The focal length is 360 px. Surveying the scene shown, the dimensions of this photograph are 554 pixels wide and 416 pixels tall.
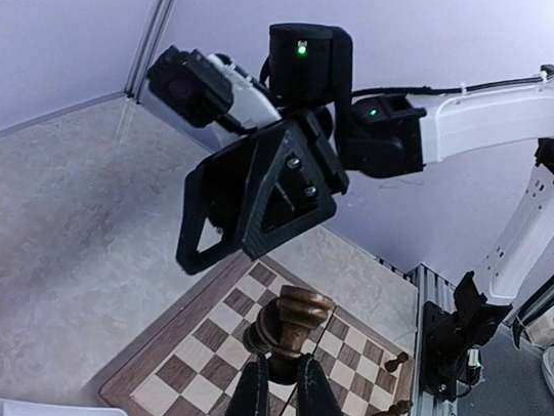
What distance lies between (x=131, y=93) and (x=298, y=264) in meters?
0.54

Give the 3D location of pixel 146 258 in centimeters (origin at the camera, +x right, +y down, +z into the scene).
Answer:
(-15.9, 6.3, 42.2)

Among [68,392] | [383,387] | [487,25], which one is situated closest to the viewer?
[68,392]

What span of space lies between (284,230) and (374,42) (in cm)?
48.7

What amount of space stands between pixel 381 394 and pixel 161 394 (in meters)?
0.26

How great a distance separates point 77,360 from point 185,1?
660mm

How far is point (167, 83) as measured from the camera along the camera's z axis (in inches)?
8.15

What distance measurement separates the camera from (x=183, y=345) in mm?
331

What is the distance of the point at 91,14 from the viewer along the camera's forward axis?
0.50 m

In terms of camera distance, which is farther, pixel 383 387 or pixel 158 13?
pixel 158 13

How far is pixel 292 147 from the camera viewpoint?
0.21 metres

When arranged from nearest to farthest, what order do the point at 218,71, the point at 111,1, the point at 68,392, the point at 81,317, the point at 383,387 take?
the point at 218,71 → the point at 68,392 → the point at 81,317 → the point at 383,387 → the point at 111,1

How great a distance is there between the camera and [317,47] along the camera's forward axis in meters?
0.25

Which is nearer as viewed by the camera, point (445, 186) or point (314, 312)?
point (314, 312)

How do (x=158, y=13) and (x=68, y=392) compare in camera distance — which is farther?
(x=158, y=13)

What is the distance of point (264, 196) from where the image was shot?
0.19 m

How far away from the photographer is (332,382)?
0.37 meters

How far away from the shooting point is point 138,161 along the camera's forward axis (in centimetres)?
55.3

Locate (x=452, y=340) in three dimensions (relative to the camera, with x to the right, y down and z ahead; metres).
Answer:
(0.269, 0.206, 0.489)

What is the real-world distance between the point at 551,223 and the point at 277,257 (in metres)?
0.38

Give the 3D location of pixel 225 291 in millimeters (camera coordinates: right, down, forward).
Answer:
(-59, 97, 410)

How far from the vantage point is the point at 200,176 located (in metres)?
0.23

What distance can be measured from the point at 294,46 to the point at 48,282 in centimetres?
33.4
